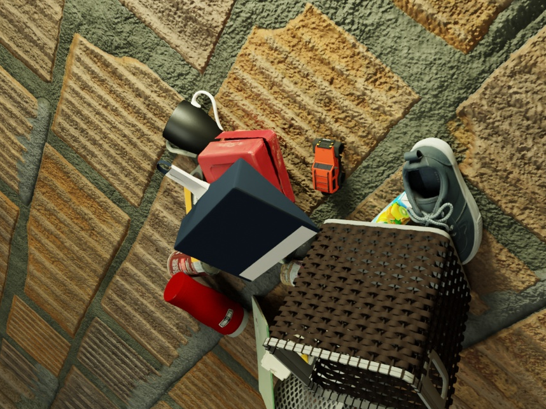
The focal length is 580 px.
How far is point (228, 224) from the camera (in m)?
1.16
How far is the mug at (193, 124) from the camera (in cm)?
111.0
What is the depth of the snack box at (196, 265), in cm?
137.1
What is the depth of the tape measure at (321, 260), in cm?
113.6
